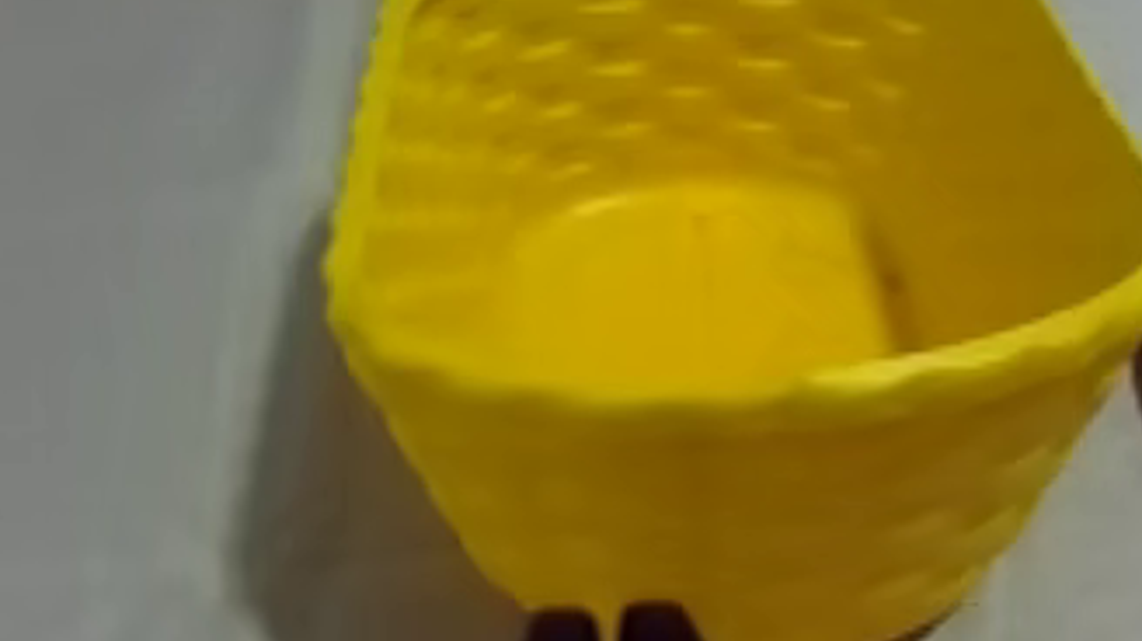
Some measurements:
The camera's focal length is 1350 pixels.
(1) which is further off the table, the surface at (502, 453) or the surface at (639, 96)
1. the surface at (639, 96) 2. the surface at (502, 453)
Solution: 2
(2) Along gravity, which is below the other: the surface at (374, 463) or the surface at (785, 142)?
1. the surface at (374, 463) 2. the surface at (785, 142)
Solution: 1
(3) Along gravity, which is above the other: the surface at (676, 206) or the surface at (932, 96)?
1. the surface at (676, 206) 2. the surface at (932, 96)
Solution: 2
